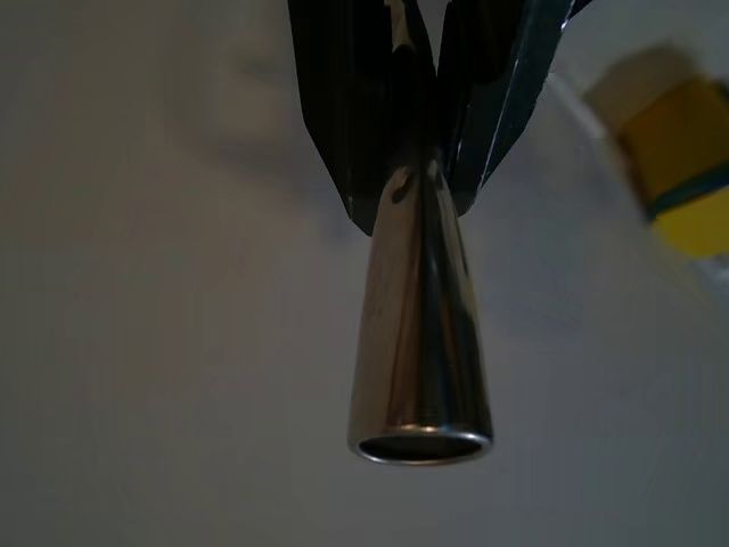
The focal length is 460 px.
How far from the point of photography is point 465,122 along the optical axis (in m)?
0.07
